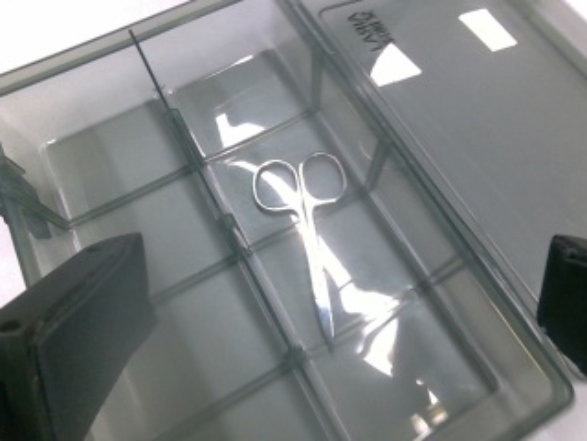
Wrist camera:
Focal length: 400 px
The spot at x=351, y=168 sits 18cm from the camera.
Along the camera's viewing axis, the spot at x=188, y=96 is 20cm out.
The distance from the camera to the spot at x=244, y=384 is 15cm.
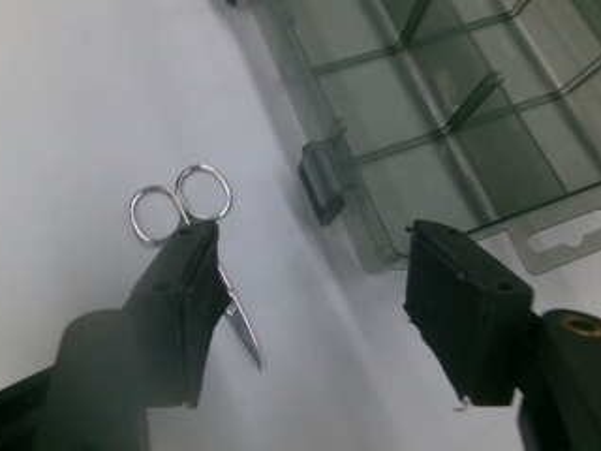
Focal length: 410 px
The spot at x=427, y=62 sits 18cm from the camera.
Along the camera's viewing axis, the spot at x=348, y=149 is 14cm out.
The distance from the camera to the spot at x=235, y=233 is 17cm.
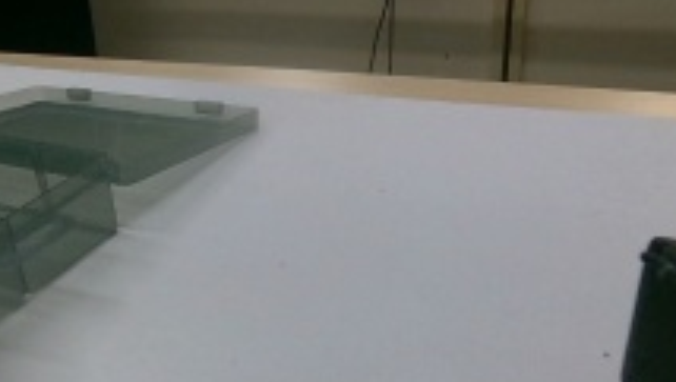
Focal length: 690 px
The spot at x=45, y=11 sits 125cm from the camera.
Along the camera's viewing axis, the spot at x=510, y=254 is 29cm out.
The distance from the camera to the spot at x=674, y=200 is 33cm.
